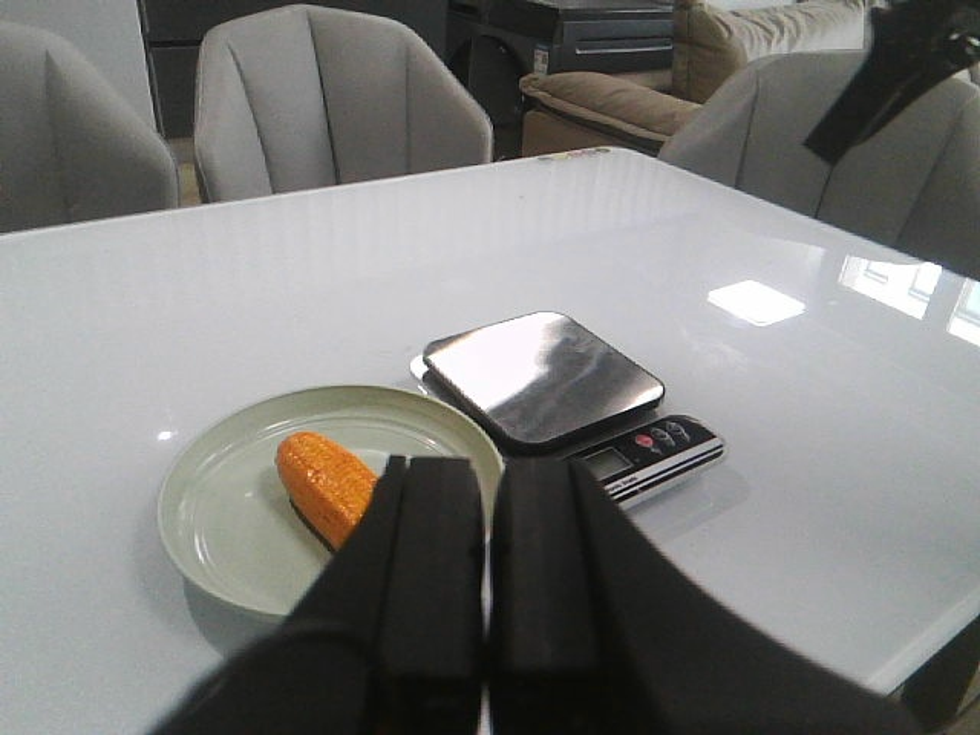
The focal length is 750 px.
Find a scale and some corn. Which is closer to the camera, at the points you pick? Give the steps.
Scale: pixel (539, 377), depth ≈ 53.6 cm
Corn: pixel (325, 478), depth ≈ 41.9 cm
Comparison: 41.9 < 53.6
Closer: corn
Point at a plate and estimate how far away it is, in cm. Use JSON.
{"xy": [230, 529], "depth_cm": 43.0}
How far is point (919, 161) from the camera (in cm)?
106.6
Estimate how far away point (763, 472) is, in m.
0.519
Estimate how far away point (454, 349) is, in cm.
56.0
